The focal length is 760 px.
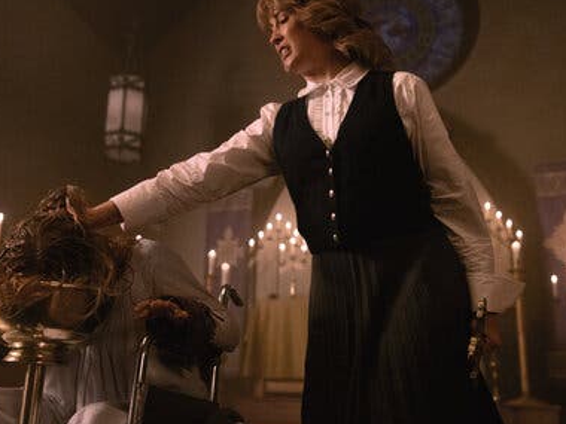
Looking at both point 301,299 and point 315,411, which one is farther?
point 301,299

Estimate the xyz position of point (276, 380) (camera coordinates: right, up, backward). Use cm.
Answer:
(-5, -128, -578)

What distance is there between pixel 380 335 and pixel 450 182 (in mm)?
330

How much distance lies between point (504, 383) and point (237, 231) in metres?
2.99

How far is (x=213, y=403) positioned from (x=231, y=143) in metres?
0.60

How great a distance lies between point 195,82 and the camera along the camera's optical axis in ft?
29.3

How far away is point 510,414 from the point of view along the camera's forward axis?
4.94 meters

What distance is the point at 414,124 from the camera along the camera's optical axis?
1.52 meters

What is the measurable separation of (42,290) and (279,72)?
737cm

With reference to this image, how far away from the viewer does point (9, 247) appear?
149 cm

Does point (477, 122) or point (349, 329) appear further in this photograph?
point (477, 122)

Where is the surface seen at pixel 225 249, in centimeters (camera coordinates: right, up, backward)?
(-60, -39, -787)

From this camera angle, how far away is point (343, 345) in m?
1.47

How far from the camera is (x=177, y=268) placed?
6.02ft

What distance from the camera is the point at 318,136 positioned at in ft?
5.21

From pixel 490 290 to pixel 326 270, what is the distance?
320 mm

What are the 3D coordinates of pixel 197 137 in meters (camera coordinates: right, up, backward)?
(-0.98, 0.85, -8.66)

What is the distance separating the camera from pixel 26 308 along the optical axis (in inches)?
51.0

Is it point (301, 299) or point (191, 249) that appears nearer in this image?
point (301, 299)

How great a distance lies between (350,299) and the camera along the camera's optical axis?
4.88 ft

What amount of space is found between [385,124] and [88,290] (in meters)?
0.66

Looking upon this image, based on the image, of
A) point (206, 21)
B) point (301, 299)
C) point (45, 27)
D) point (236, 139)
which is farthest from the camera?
point (206, 21)

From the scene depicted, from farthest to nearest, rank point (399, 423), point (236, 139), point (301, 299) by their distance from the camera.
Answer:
1. point (301, 299)
2. point (236, 139)
3. point (399, 423)
